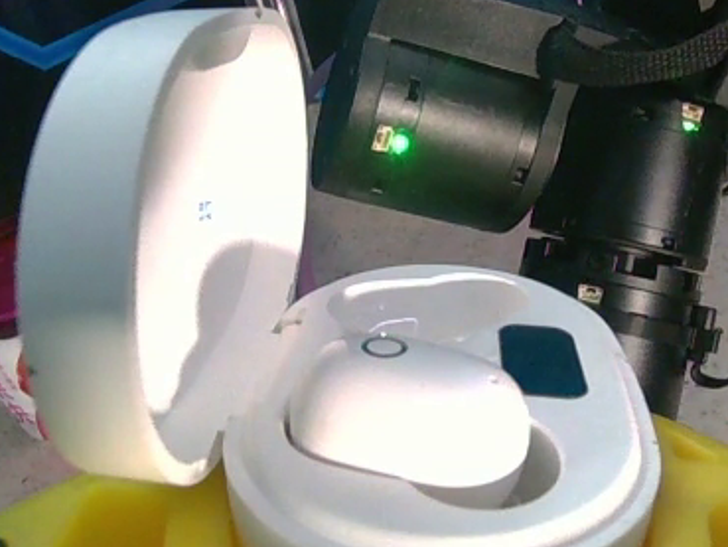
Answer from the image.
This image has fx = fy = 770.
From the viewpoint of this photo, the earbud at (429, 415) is 62 mm away.
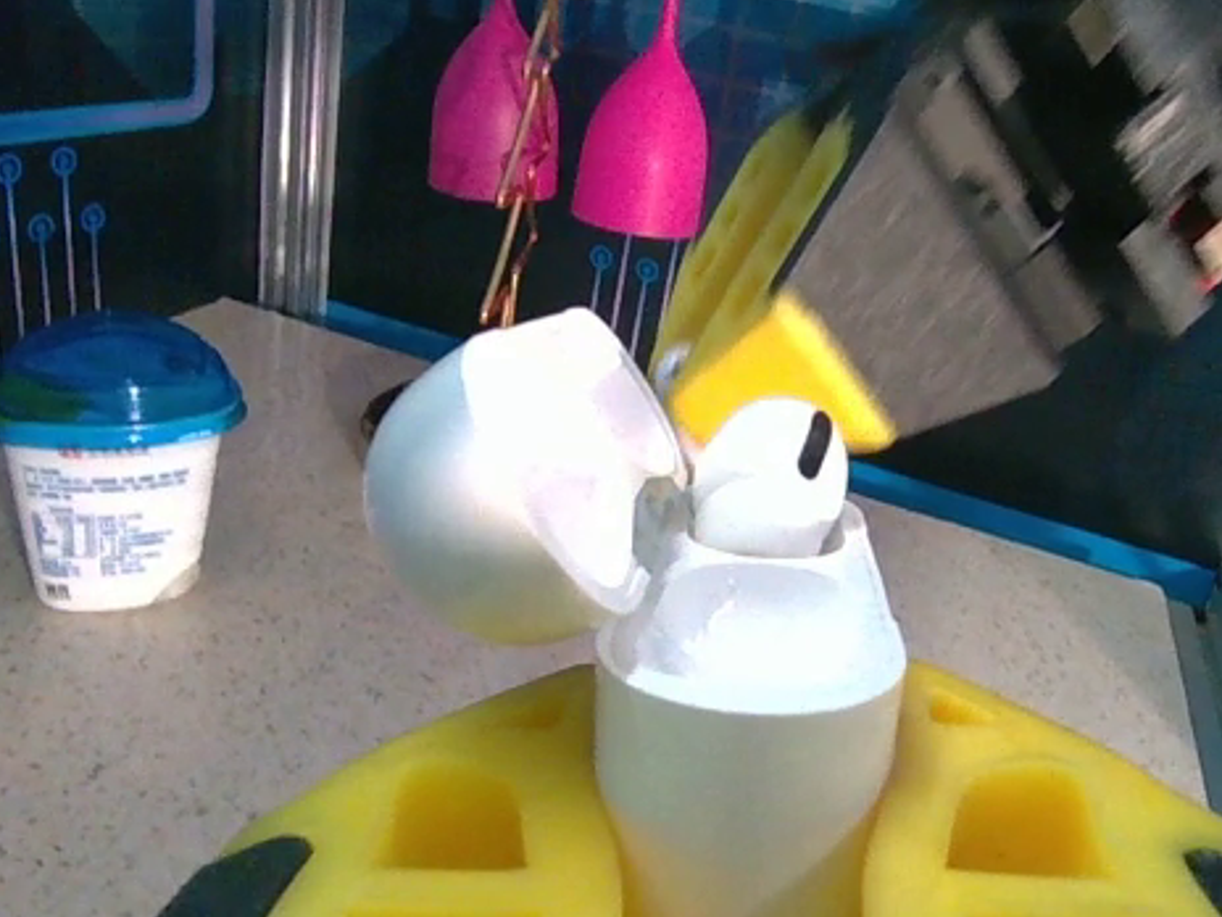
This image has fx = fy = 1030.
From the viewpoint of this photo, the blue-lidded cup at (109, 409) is 409 mm away.
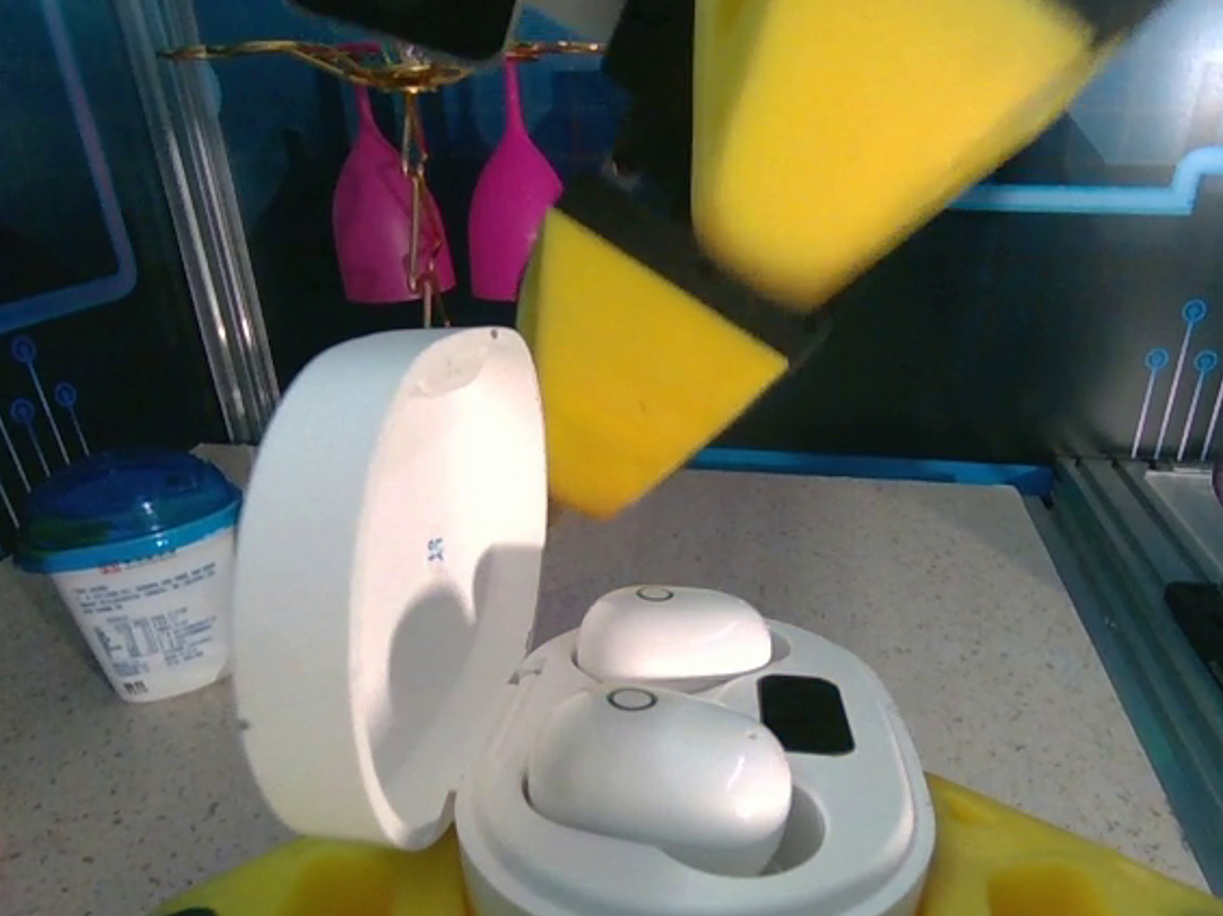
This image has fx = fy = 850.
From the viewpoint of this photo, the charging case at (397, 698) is 72 mm away.
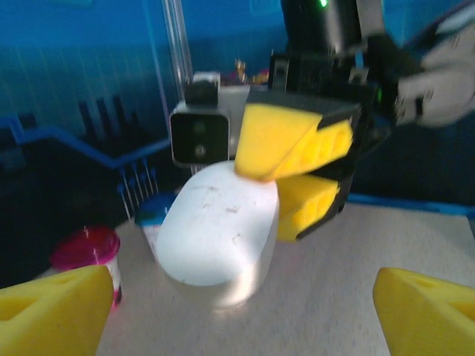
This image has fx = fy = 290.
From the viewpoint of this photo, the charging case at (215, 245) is 92 mm away.
